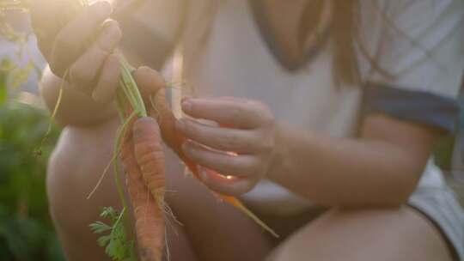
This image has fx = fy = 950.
Seen from the camera, the carrot seen at x=179, y=138 lies at a depth of 77.7 centimeters.
Point x=431, y=212 has a depth from the camera of 88.3 centimeters.
The z-distance from the camera to point x=84, y=65 is 70.4 centimeters.
Straight-line distance, point x=432, y=15 to the carrot seen at x=179, y=138: 27.4 centimeters.
Going straight from point x=431, y=212 to point x=150, y=15 covers 34.2 centimeters.
Point x=150, y=15 is at a depth of 96.8 centimeters.
